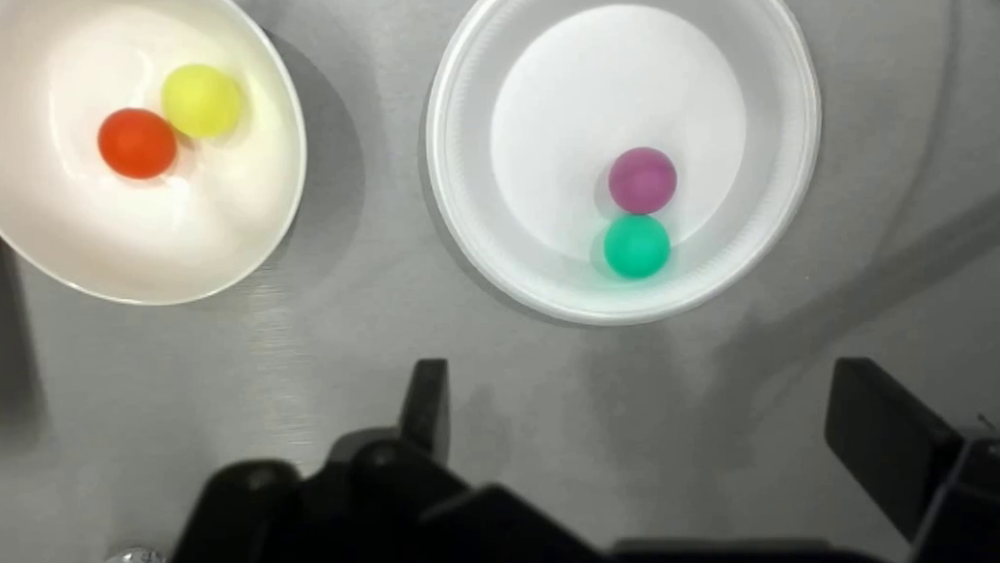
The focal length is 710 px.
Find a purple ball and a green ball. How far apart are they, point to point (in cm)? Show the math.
Purple ball: pixel (639, 177), depth ~ 40.1 cm
Green ball: pixel (635, 240), depth ~ 41.7 cm
Difference in the image plane ~ 3.4 cm
Depth difference = 41.7 - 40.1 = 1.6 cm
Total distance = sqrt(difference in the image plane**2 + depth difference**2) = sqrt(3.4**2 + 1.6**2) = 3.8 cm
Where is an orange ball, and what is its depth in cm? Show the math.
Position in the image: (138, 147)
Edges: (131, 176), (142, 109)
Size in pixels = sqrt((142 - 131)**2 + (176 - 109)**2) = 68 px
Physical size ~ 3.8 cm
Depth = focal length * physical size / size in pixels = 710 * 3.8 / 68 = 39.7 cm
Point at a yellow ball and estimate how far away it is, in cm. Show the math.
Position in the image: (202, 98)
Edges: (202, 65), (202, 137)
Size in pixels = 137 - 65 = 72 px
Physical size ~ 3.9 cm
Depth = focal length * physical size / size in pixels = 710 * 3.9 / 72 = 38.5 cm
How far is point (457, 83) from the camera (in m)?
0.407
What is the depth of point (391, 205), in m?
0.443
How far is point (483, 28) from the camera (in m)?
0.394
